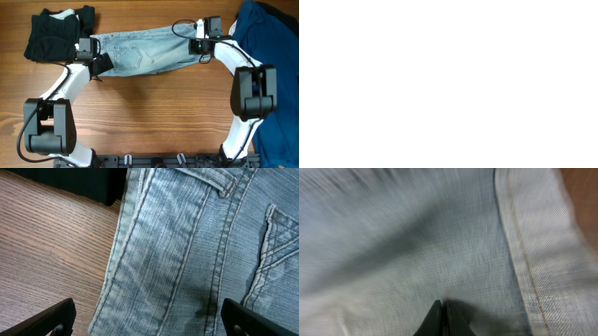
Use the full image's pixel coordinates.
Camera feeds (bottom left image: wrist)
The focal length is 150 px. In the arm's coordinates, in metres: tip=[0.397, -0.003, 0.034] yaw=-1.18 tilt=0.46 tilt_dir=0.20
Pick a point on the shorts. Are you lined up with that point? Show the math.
Shorts: pixel (187, 252)
Going straight down, the gripper lands at: (144, 290)
Gap right in the picture ≈ 0.039 m
Gap up in the picture ≈ 0.034 m
Picture right, in the arm's axes = (cos(yaw), sin(yaw)) = (cos(-1.18), sin(-1.18)) = (0.381, -0.925)
Picture up, in the arm's axes = (-sin(yaw), cos(yaw)) = (0.925, 0.381)
Move = gap right × picture right + gap up × picture up = 0.039 × (0.381, -0.925) + 0.034 × (0.925, 0.381) = (0.046, -0.023) m
New position = tip + move = (0.397, -0.003) + (0.046, -0.023) = (0.443, -0.026) m
Distance to move = √(0.046² + (-0.023)²) = 0.051 m
Lined up (within 0.02 m)? 0.051 ≥ 0.02, so no
